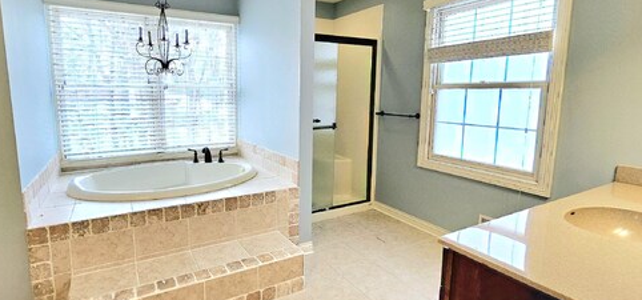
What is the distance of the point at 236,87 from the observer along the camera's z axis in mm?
3302

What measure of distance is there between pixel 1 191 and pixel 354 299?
6.63 feet

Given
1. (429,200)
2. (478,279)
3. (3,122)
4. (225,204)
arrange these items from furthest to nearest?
(429,200) > (225,204) > (3,122) > (478,279)

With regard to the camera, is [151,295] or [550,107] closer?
[151,295]

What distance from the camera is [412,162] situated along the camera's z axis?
3.25m

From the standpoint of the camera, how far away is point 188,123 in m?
3.11

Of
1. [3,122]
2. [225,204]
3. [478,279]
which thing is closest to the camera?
[478,279]

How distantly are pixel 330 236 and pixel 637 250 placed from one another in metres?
2.09

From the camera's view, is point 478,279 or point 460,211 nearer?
point 478,279

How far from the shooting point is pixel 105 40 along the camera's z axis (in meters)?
2.58

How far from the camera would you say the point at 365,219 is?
11.2ft

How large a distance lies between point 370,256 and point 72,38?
295 cm

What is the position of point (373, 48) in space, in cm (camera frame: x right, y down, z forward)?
(51, -104, 346)

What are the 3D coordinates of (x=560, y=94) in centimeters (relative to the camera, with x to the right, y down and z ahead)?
(147, -36, 228)

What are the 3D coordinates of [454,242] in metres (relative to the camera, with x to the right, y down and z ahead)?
(0.42, 0.30, 1.17)

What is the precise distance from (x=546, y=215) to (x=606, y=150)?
1.04 meters

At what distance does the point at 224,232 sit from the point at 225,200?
0.22m

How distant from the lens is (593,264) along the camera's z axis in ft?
3.51

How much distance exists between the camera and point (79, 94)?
8.27 ft

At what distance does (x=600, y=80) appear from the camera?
2.12 metres

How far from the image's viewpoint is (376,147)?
3614 millimetres

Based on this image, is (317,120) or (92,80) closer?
(92,80)

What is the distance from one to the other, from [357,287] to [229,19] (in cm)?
257
